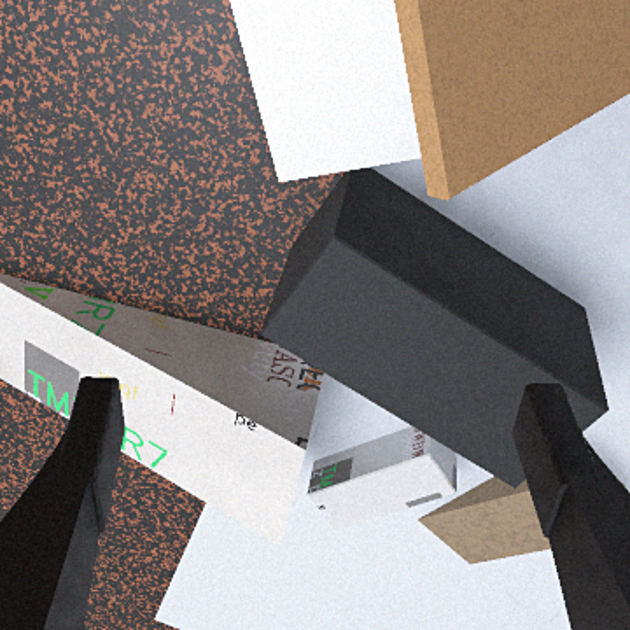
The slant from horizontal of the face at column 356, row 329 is 0 degrees.
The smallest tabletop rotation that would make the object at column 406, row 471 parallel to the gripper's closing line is 35 degrees.
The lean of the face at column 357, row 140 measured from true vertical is 90 degrees.
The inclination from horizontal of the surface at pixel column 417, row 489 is 0 degrees.
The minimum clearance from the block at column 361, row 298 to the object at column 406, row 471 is 3.8 cm.
